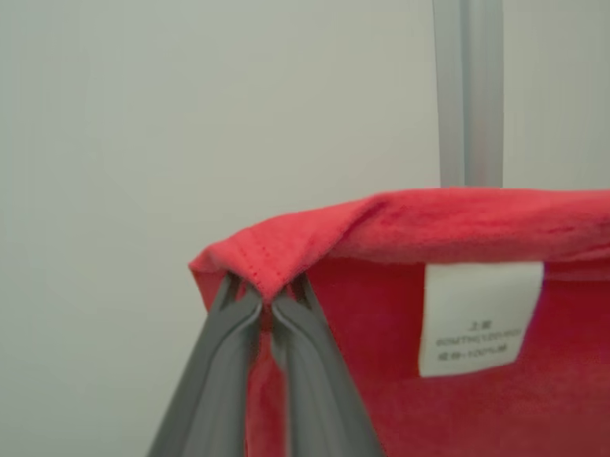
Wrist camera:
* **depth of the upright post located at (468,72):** 15.8 inches
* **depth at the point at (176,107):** 13.0 inches
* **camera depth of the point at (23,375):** 13.8 inches
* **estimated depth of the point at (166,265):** 14.3 inches
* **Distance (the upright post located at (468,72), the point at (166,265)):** 13.9 inches
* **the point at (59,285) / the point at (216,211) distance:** 6.7 inches
